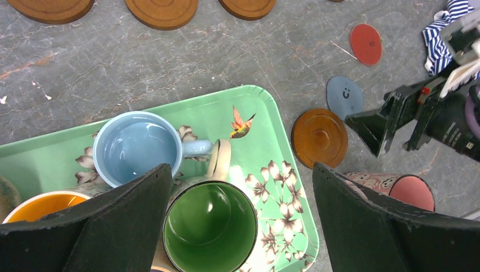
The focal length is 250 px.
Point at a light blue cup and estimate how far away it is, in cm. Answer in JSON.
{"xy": [137, 144], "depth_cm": 34.0}
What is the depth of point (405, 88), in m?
0.260
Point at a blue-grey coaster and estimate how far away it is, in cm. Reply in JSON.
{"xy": [344, 90], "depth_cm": 46.1}
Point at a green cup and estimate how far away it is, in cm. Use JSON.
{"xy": [210, 224], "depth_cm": 35.2}
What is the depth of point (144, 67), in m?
0.361
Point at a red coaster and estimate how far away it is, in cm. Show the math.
Position in the image: (365, 42)
Edge pixels: (362, 23), (369, 64)
Apparent size = sqrt((369 - 362)^2 + (64 - 23)^2) = 42 px
Actual size ≈ 8.6 cm
Depth = focal length * actual size / apparent size = 250 * 8.6 / 42 = 51.2 cm
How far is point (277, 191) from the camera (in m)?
0.398
